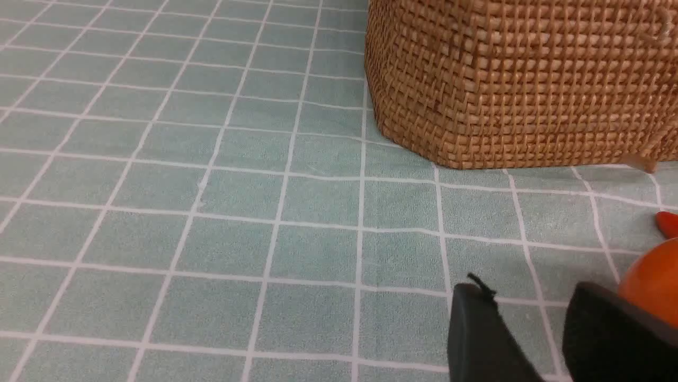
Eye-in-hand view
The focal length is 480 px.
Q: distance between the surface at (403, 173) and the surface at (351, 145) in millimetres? 41 millimeters
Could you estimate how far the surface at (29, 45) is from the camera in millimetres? 376 millimeters
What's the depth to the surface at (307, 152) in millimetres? 313 millimeters
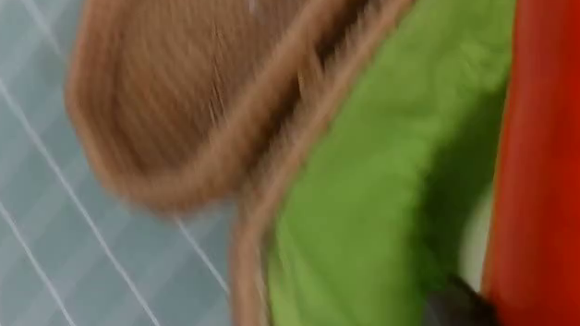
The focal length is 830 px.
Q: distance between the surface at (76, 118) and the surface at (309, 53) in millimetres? 146 millimeters
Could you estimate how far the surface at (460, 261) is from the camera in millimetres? 310 millimeters
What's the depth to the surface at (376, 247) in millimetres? 300 millimeters
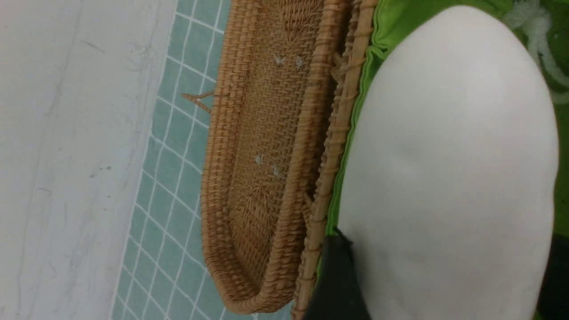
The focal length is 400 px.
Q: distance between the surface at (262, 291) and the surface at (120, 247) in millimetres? 361 millimeters
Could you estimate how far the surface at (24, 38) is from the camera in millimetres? 380 millimeters
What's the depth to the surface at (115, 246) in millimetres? 540 millimeters
